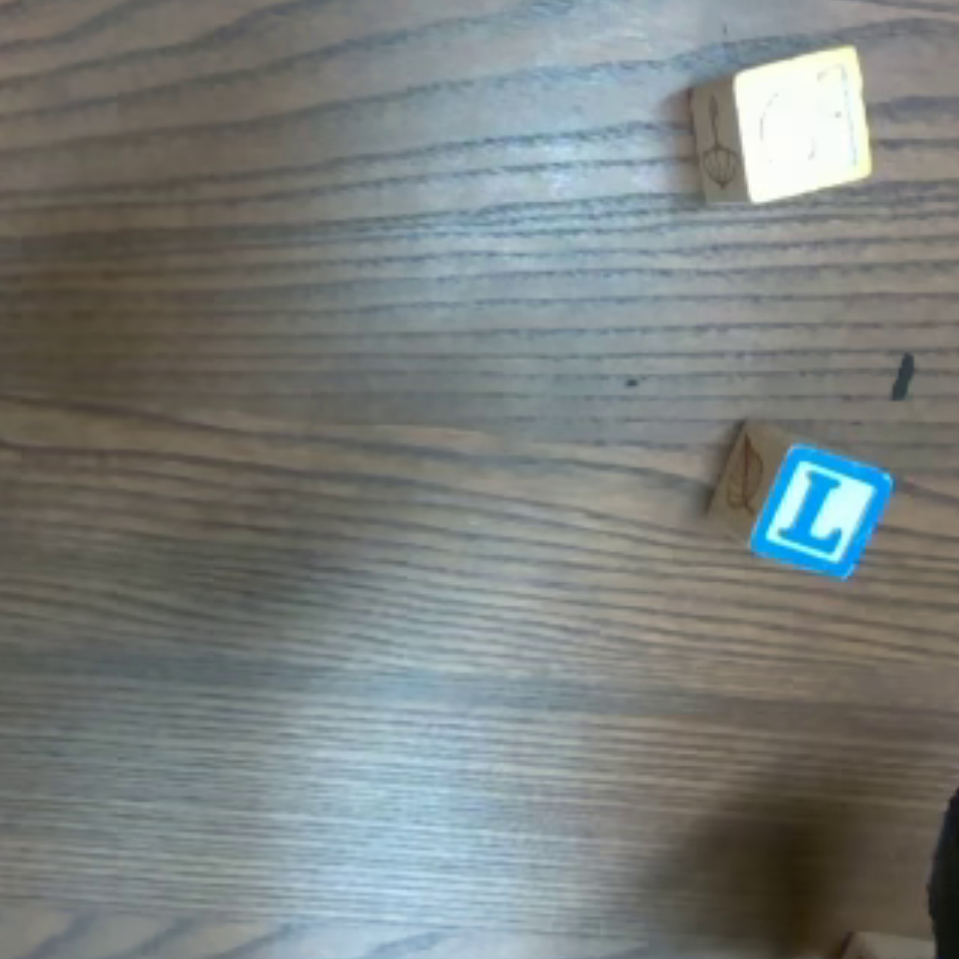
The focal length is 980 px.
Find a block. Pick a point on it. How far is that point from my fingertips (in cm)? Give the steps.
Where the fingertips would meet: at (401, 835), depth ≈ 9.5 cm
Block: at (779, 113), depth ≈ 22.4 cm
Forward = object depth − fingertip depth = 22.4 − 9.5 = 12.9 cm
Right of the fingertips ≈ 8.5 cm
Down from the fingertips ≈ -12.0 cm
Distance = √(forward² + right² + down²) = √(12.9² + 8.5² + (-12.0)²) = 19.6 cm
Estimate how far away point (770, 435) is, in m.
0.261
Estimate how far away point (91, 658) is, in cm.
28.3
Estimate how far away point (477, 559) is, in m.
0.282
